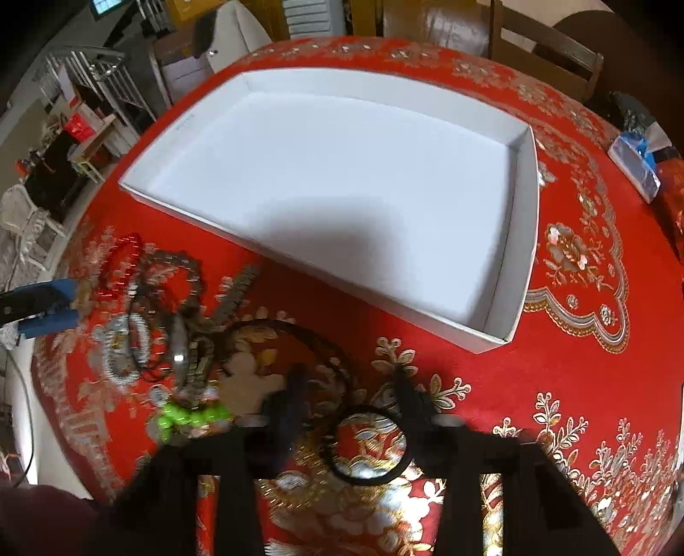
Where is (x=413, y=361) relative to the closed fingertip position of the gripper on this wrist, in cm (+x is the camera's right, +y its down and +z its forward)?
(3.5, -0.6, 0.3)

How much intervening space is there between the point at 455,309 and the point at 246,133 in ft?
0.801

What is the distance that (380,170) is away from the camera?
0.173m

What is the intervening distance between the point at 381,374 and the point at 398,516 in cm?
8.1

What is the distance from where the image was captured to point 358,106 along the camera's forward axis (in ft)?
0.677

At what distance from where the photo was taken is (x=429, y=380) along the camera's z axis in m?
0.128

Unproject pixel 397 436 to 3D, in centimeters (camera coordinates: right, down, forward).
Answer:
(2.7, 6.8, 12.0)

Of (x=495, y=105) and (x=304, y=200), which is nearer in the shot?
(x=304, y=200)

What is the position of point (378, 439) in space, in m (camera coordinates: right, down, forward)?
(0.017, 0.069, 0.120)

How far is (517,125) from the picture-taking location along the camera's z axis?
154mm

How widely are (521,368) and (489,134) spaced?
0.202 m

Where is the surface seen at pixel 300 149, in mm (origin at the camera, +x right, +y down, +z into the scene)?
(-36, -127, 189)

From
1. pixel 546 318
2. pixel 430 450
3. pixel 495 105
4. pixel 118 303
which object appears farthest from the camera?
pixel 495 105

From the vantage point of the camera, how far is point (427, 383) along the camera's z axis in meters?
0.127

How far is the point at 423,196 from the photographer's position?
16.3 cm

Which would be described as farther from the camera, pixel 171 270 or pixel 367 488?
pixel 171 270

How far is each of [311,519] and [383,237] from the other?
168 millimetres

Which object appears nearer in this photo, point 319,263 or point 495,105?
point 319,263

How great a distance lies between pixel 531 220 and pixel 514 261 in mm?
29

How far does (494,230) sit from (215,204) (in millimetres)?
204

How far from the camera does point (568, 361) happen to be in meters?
0.121

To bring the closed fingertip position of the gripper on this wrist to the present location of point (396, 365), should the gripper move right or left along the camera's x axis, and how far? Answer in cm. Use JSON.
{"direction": "right", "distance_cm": 2.6}

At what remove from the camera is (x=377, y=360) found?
5.27 inches

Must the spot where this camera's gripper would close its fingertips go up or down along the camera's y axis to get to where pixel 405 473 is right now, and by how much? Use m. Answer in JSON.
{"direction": "down", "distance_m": 0.051}

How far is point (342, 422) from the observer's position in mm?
125

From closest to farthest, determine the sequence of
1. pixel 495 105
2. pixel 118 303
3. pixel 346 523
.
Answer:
pixel 346 523 < pixel 118 303 < pixel 495 105

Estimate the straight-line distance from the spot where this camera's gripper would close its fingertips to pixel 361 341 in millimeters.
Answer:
20
